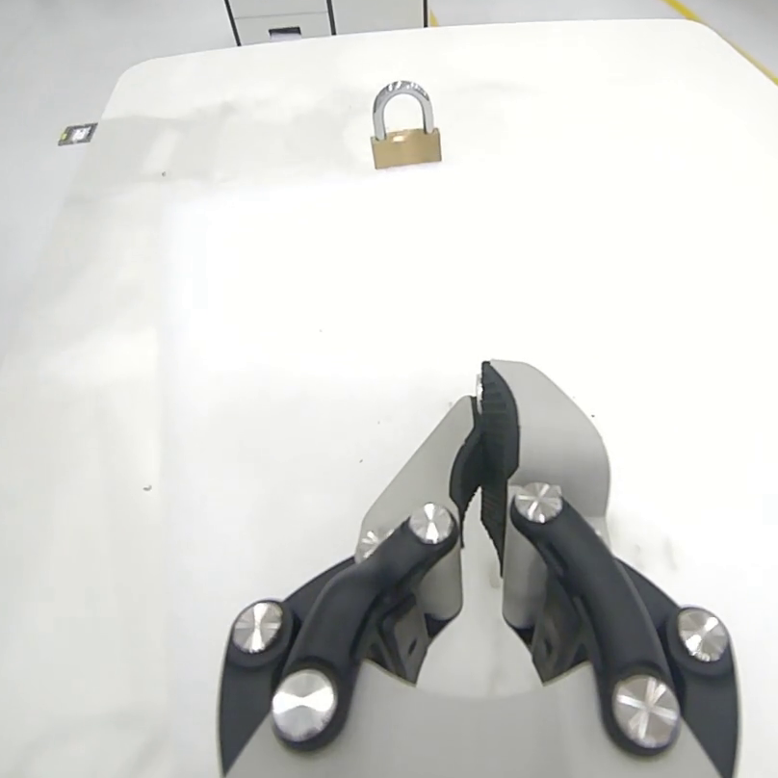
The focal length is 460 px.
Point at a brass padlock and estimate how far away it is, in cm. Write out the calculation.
Location: (409, 146)
Endpoints: (398, 81), (408, 165)
Size in the image = sqrt((408 - 398)**2 + (165 - 81)**2) = 85 px
Physical size ~ 5.4 cm
Distance from the camera = focal length * physical size / size in the image = 460 * 5.4 / 85 = 29.2 cm
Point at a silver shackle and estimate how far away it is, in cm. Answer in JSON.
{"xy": [392, 90], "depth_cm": 28.1}
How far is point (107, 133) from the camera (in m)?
0.359
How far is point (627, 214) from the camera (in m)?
0.300
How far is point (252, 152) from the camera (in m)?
0.339
